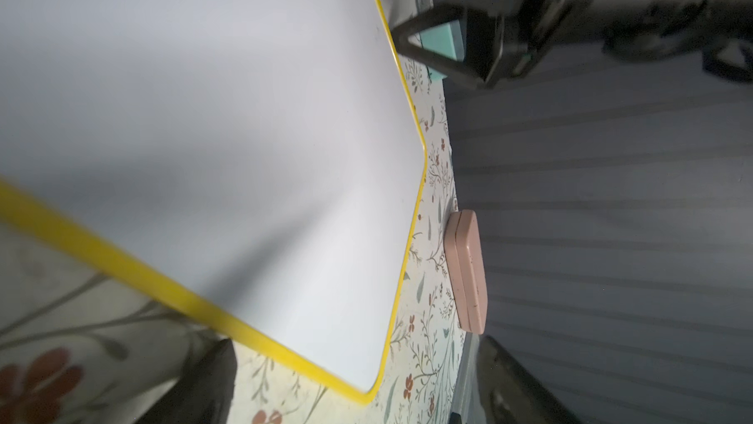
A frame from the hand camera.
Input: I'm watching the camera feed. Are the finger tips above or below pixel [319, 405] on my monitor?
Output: In the picture, the finger tips are above pixel [319, 405].
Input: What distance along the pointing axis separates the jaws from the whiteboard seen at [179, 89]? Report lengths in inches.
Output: Estimated 1 inch.
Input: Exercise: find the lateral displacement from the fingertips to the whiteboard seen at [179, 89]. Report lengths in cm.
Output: Estimate: 5 centimetres to the left.
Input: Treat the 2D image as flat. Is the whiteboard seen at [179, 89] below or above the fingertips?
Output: The whiteboard seen at [179, 89] appears above the fingertips in the 2D image.
